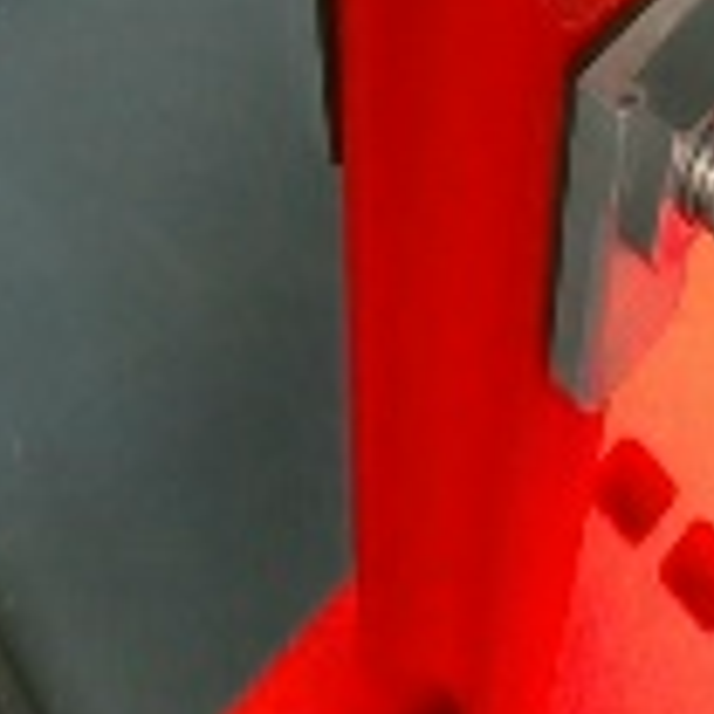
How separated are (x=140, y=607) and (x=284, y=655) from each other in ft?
0.25

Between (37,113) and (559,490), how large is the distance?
0.27m

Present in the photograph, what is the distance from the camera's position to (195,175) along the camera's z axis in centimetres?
38.2

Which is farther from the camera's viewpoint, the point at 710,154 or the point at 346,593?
the point at 346,593

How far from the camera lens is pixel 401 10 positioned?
139 mm

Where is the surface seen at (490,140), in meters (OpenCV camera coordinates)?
(0.018, -0.021, 0.139)

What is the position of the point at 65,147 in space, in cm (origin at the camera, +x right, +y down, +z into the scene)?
(-10.2, -5.5, 38.7)

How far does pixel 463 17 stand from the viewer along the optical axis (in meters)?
0.14

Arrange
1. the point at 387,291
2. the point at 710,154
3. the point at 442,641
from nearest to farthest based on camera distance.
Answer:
the point at 710,154 → the point at 387,291 → the point at 442,641

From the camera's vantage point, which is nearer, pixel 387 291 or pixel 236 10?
pixel 387 291

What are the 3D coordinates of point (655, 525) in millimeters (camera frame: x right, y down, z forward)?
(82, 35, 288)

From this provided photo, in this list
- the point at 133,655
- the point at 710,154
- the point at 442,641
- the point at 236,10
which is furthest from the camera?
the point at 236,10

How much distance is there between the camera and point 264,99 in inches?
15.61

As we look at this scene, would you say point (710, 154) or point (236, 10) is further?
point (236, 10)

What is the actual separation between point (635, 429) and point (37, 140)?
226 millimetres

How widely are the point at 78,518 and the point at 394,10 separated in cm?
21.8

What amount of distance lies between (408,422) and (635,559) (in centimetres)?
10.9

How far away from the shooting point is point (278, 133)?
390 mm

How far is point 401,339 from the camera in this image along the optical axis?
0.17 metres

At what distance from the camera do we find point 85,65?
1.323 feet

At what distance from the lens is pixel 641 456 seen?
280 mm

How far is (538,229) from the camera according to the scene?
0.14 metres

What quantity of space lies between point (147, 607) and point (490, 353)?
18.5cm
